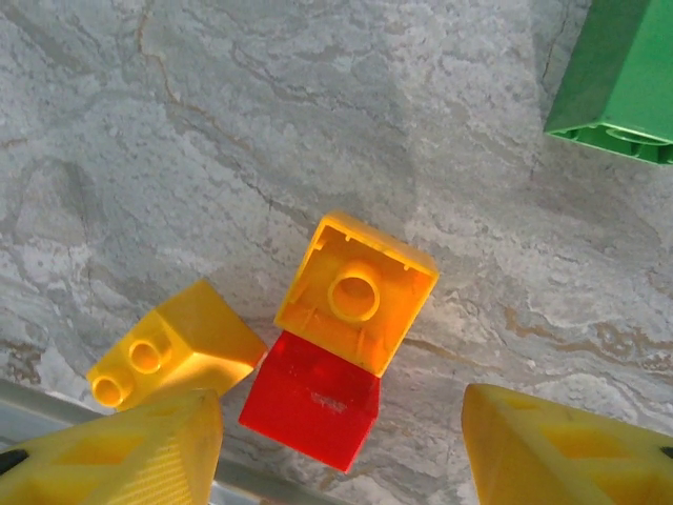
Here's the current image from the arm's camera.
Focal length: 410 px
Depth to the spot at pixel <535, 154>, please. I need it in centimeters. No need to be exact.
11 centimeters
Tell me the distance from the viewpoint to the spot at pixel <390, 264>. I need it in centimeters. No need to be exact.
11 centimeters
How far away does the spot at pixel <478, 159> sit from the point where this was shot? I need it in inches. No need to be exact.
4 inches
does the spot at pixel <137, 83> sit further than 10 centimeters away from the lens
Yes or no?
Yes
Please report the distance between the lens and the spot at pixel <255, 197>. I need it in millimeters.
124 millimeters
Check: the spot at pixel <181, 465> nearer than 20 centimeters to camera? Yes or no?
Yes
